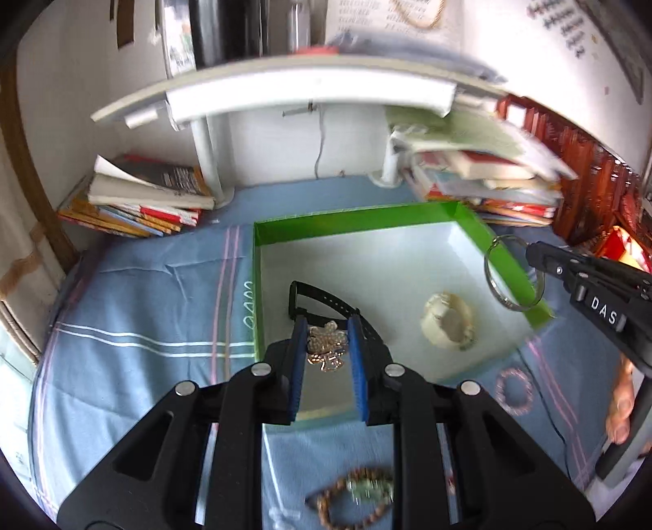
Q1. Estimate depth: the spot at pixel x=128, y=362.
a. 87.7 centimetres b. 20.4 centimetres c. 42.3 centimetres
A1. b

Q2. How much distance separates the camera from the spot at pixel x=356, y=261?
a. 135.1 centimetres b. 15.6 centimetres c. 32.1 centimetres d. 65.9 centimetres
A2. c

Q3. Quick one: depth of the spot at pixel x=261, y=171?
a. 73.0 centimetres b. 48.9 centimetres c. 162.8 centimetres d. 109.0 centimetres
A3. b

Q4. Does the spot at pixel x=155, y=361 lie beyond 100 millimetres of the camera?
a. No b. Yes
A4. b

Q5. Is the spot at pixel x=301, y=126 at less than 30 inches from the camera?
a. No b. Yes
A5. b

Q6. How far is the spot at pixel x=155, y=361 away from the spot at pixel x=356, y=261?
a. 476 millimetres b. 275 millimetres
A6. b

